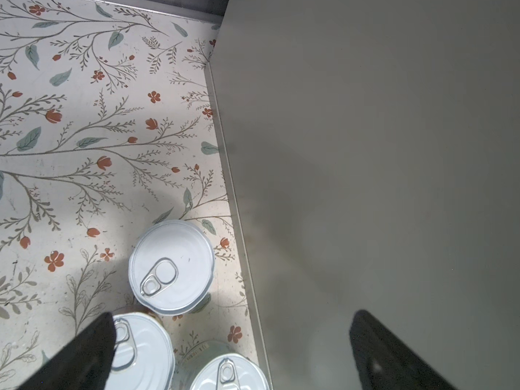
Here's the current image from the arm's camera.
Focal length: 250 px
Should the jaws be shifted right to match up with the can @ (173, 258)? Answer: No.
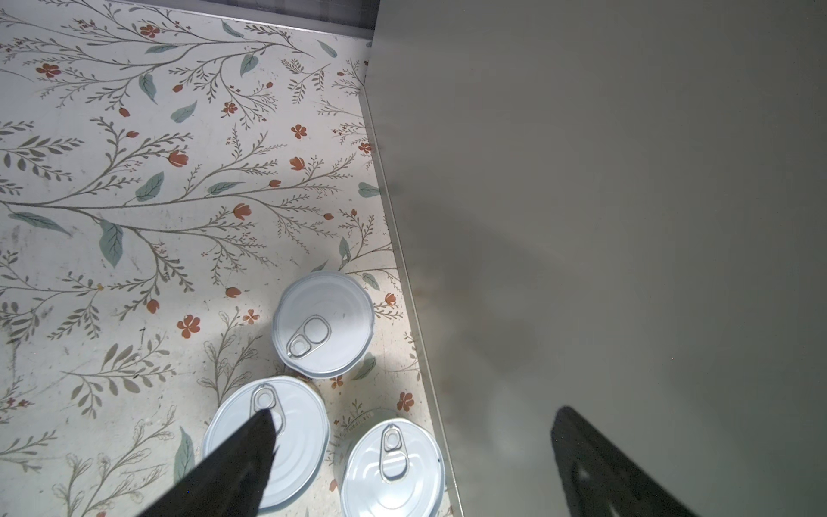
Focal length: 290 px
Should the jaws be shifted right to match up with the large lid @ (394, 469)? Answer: No.
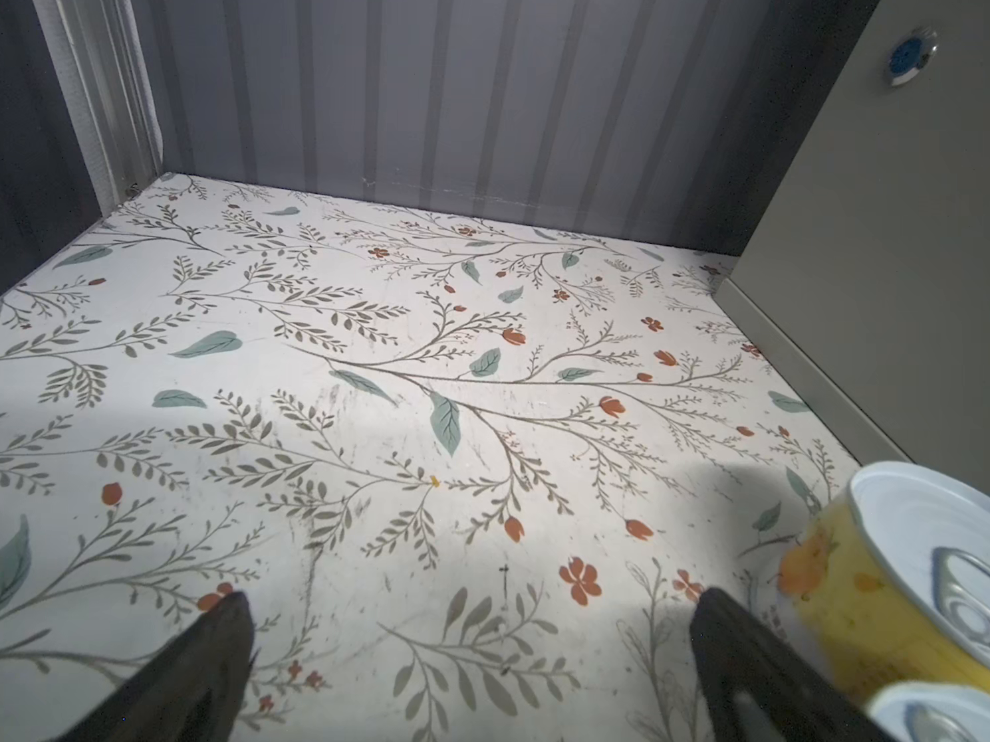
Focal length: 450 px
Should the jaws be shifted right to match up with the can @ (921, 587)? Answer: Yes.
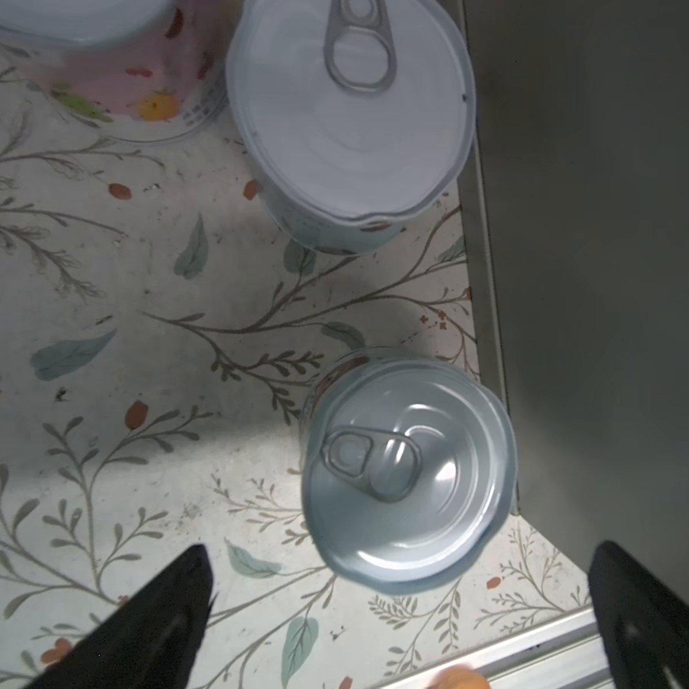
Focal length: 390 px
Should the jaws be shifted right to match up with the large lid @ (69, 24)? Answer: No.
